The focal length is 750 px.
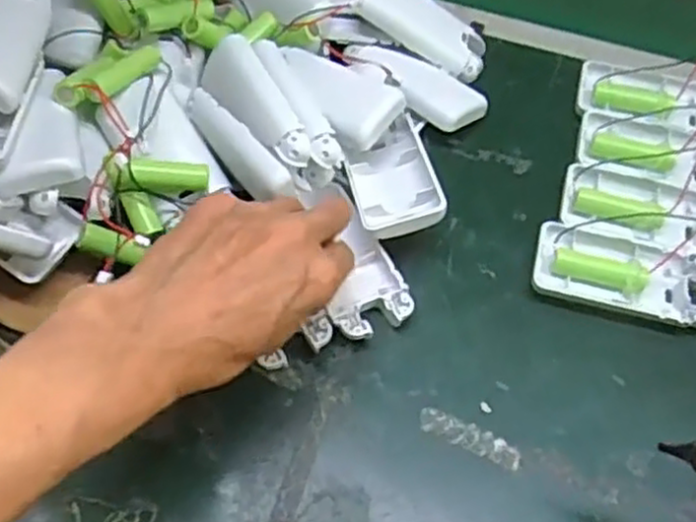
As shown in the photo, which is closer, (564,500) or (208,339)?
(208,339)

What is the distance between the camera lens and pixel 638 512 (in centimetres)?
35.8

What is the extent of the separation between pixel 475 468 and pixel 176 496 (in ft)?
0.467

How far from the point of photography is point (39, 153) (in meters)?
0.368

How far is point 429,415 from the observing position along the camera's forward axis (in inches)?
14.83

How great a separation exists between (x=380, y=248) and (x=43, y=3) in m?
0.228

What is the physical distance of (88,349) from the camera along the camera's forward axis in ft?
0.887

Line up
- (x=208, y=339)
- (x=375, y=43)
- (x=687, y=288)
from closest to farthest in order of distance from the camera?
(x=208, y=339) → (x=687, y=288) → (x=375, y=43)

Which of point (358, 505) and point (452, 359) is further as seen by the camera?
point (452, 359)

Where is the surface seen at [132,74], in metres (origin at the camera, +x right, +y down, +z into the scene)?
(-0.116, -0.101, 0.404)

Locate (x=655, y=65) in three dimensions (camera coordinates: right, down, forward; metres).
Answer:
(0.201, -0.128, 0.494)

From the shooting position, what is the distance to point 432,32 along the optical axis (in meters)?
0.473

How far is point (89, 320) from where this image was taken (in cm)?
27.5

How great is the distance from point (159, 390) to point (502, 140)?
0.283m

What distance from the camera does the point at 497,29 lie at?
52.1 centimetres

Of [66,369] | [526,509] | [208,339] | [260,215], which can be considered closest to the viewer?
[66,369]

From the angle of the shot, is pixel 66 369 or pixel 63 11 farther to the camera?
pixel 63 11

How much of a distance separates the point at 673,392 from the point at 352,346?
16.3 centimetres

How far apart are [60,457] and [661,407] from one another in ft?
0.923

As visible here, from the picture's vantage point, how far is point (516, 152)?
1.528ft

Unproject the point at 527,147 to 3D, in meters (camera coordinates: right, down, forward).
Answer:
(0.111, -0.070, 0.466)

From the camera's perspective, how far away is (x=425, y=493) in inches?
14.12

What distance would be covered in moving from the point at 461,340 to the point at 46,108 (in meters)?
0.248
